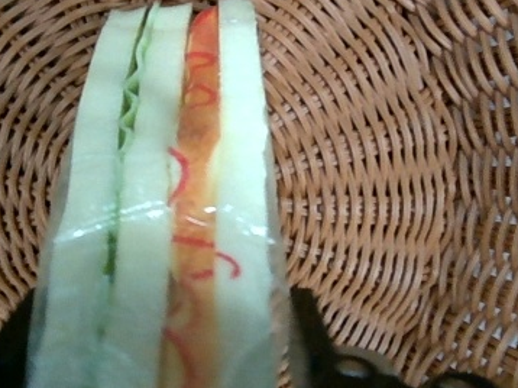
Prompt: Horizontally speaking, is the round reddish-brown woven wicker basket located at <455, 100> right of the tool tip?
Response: yes

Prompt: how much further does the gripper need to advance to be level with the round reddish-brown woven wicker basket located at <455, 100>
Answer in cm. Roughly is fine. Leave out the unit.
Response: 4

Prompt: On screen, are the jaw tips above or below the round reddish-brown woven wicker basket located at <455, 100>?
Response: below

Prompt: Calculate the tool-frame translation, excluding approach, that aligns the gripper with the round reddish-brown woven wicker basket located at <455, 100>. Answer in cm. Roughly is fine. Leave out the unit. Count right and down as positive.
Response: (10, -6)

